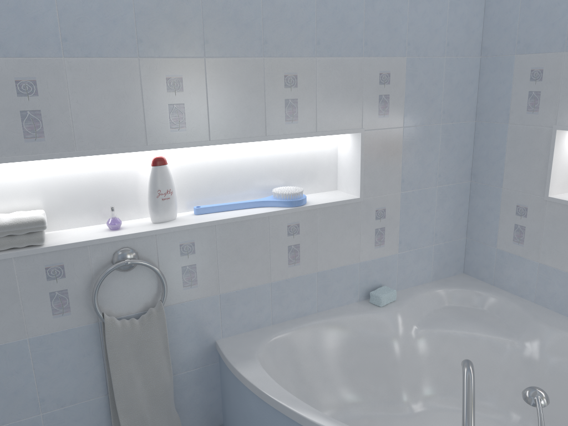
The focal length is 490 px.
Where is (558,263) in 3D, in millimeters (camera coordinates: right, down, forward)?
(1316, 241, 2360)

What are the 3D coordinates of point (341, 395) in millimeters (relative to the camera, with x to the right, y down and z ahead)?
(278, 873, 2357)

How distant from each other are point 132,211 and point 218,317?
0.60m

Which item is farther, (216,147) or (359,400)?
(359,400)

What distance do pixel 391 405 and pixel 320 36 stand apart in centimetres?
174

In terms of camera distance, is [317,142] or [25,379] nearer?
[25,379]

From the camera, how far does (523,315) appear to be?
2.42 m

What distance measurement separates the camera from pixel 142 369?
201 cm

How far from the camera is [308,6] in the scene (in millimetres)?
2064

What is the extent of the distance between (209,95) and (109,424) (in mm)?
1432

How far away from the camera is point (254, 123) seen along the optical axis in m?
2.07

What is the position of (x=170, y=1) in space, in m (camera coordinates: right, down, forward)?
(-0.42, -0.78, 1.81)

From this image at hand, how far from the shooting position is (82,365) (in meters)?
1.96

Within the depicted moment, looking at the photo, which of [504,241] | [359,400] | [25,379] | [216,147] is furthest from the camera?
[504,241]

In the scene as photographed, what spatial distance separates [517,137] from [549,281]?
0.73m

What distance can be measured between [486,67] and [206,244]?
1.71 m

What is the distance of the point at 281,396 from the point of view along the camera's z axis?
1.82 metres

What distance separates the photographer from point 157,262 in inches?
79.0

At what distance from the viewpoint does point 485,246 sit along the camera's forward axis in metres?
2.73

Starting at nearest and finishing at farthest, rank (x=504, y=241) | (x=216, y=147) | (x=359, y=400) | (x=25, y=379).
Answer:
(x=25, y=379) < (x=216, y=147) < (x=359, y=400) < (x=504, y=241)

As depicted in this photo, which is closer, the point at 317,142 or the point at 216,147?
the point at 216,147

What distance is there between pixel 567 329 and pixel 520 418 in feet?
1.50

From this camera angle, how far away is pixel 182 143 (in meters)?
1.94
